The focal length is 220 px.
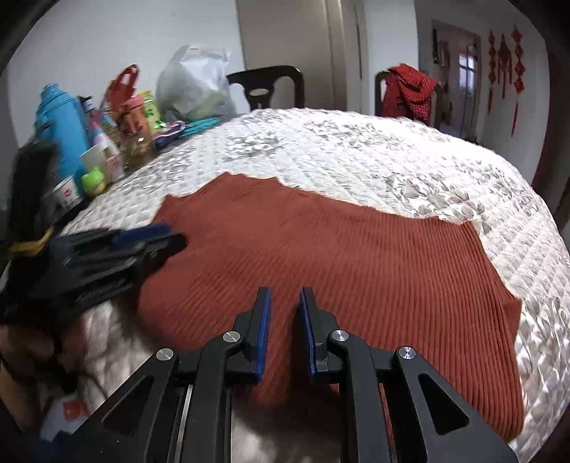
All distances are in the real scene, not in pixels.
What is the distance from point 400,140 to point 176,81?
32.30 inches

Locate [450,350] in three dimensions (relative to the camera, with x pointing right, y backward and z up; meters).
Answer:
(0.102, -0.091, -0.068)

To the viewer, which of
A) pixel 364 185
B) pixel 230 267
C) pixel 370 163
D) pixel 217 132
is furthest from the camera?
pixel 217 132

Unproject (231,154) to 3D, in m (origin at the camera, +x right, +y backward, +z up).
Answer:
(-0.096, -0.380, 0.159)

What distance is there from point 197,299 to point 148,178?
0.35 m

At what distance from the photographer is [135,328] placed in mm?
140

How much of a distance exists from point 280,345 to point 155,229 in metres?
0.15

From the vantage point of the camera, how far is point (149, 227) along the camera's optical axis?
0.593 feet

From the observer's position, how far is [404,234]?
0.578ft

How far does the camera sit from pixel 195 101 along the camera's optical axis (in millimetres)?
683

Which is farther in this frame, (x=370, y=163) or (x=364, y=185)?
(x=370, y=163)

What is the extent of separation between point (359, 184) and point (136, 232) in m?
0.25

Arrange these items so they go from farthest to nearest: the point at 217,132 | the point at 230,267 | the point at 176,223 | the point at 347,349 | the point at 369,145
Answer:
the point at 217,132, the point at 369,145, the point at 176,223, the point at 230,267, the point at 347,349

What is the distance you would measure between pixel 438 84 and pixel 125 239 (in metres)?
1.40

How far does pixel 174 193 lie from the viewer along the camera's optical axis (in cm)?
29.4

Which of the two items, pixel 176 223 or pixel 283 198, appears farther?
pixel 283 198

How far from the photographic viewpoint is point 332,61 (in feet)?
2.69

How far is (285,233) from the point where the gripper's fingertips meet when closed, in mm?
69

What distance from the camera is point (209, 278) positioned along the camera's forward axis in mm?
147

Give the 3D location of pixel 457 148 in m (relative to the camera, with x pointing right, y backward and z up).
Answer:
(0.413, -0.365, 0.216)

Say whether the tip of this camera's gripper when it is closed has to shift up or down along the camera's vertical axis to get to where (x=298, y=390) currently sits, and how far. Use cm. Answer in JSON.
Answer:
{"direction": "down", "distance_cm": 4.5}

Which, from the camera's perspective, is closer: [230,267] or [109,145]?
[230,267]

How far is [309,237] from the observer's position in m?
0.18

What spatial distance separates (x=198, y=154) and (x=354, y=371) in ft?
1.50

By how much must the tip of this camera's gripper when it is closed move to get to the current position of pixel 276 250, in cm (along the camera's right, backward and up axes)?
(-0.6, -3.8, 2.8)

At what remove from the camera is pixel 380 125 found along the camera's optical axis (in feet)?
1.52

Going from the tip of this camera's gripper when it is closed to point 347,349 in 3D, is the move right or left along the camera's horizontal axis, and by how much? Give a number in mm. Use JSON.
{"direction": "right", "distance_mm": 22}
